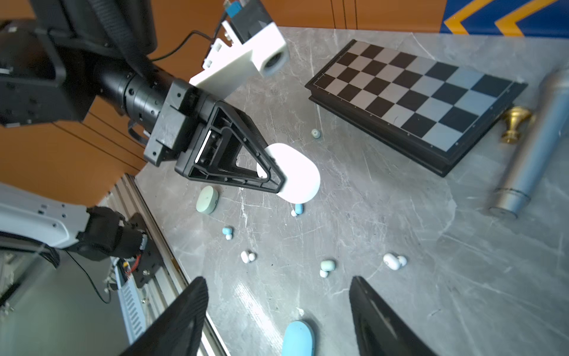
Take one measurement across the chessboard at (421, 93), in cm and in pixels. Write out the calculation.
True size: about 32.0 cm
Edges: (343, 48), (486, 131)
Size in the image = sqrt((486 - 343)^2 + (131 - 48)^2) = 165 px
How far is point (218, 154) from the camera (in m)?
0.171
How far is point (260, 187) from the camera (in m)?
0.171
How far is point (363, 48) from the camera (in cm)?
44.5
